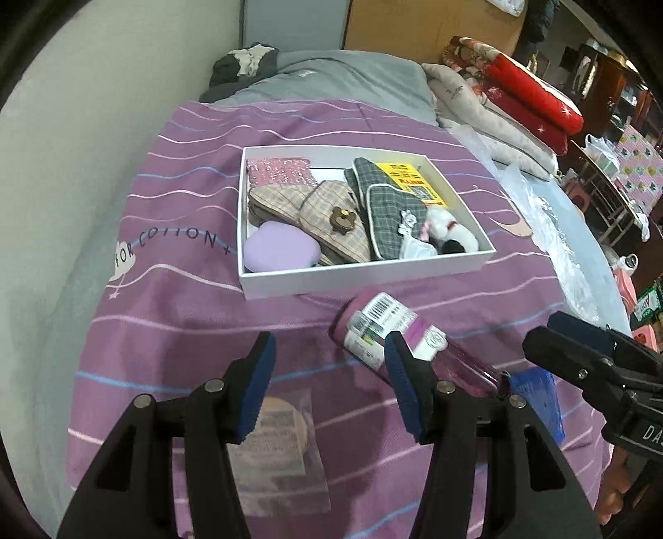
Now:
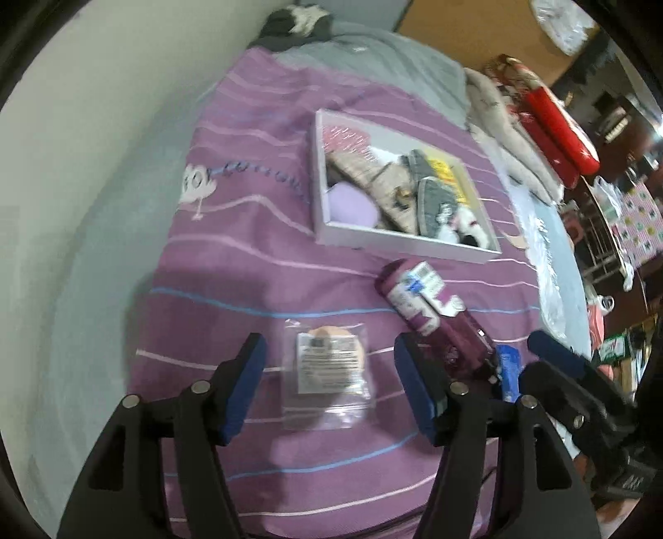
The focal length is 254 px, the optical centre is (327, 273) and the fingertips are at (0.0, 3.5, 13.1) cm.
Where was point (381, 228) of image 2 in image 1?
[323, 263]
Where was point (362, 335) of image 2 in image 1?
[302, 405]
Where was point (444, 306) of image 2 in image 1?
[417, 347]
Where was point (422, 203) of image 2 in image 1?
[371, 218]
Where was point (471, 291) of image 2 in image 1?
[466, 310]
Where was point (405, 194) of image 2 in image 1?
[345, 213]
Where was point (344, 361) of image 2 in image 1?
[280, 440]
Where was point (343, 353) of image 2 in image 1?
[279, 431]
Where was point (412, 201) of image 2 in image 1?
[358, 219]
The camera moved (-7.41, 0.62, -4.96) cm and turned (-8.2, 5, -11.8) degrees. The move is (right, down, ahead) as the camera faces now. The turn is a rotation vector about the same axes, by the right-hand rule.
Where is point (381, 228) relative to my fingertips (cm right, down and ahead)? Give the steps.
Match in image 1: (323, 263)
Lens distortion: small
With the camera's turn undone = (323, 263) rotated by (8.2, -5, 11.8) degrees = (307, 223)
Disparity in x = 307 - 381 = -74 px
Pixels from centre = 307 - 327 = -20 px
Depth = (focal length · move right - pixels from centre · move ahead) / disparity = (254 · (-7.41) - (-20) · (-4.96)) / (-74) = (-1882.14 - 99.2) / (-74) = -1981.34 / (-74) = 26.8 cm
Right of the camera ≈ 5.8 cm
Down from the camera ≈ -4.9 cm
From the fingertips = (right, down, depth) - fingertips = (5.8, -4.9, 26.8) - (0.0, 3.5, 13.1) = (5.8, -8.4, 13.7) cm
Between the fingers? no
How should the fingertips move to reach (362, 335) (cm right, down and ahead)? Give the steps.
Match in image 1: (302, 405)
Lens distortion: large, but it has little effect on this depth
With the camera's turn undone = (302, 405) rotated by (8.2, -5, 11.8) degrees = (260, 354)
Disparity in x = 260 - 362 = -102 px
Pixels from centre = 260 - 327 = -67 px
Depth = (focal length · move right - pixels from centre · move ahead) / disparity = (254 · (-7.41) - (-67) · (-4.96)) / (-102) = (-1882.14 - 332.32) / (-102) = -2214.46 / (-102) = 21.7 cm
Right of the camera = (x - centre x) · depth / focal length = (362 - 327) · 21.7 / 254 = 3.0 cm
Down from the camera = (y - centre y) · depth / focal length = (335 - 273) · 21.7 / 254 = 5.3 cm
From the fingertips = (right, down, depth) - fingertips = (3.0, 5.3, 21.7) - (0.0, 3.5, 13.1) = (3.0, 1.8, 8.6) cm
Between the fingers? no
